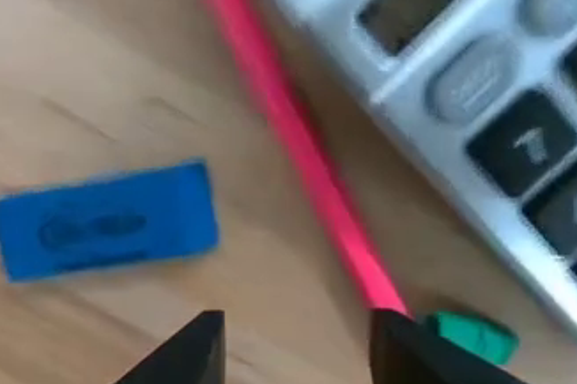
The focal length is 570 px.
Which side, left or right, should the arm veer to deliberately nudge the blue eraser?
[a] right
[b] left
b
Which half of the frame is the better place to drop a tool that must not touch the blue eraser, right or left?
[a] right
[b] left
a
